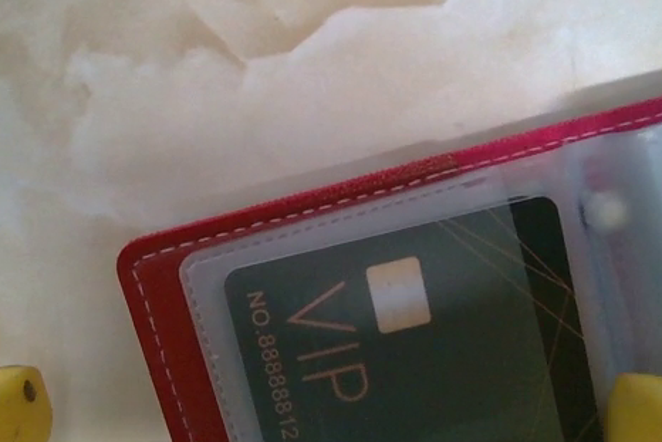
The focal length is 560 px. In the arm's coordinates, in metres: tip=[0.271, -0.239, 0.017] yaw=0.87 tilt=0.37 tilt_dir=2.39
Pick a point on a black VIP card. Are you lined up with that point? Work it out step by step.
Black VIP card: at (445, 390)
Going straight down, the gripper lands at: (326, 399)
Offset right in the picture ≈ 0.018 m
Offset up in the picture ≈ 0.003 m
Picture right, in the arm's axes = (cos(yaw), sin(yaw)) = (cos(0.87), sin(0.87)) = (0.645, 0.764)
Picture up, in the arm's axes = (-sin(yaw), cos(yaw)) = (-0.764, 0.645)
Move = offset right × picture right + offset up × picture up = 0.018 × (0.645, 0.764) + 0.003 × (-0.764, 0.645) = (0.009, 0.016) m
Target = tip + move = (0.271, -0.239) + (0.009, 0.016) = (0.280, -0.223) m
Length of the move = √(0.009² + 0.016²) = 0.018 m
Lined up (within 0.02 m)? 0.018 < 0.02, so yes
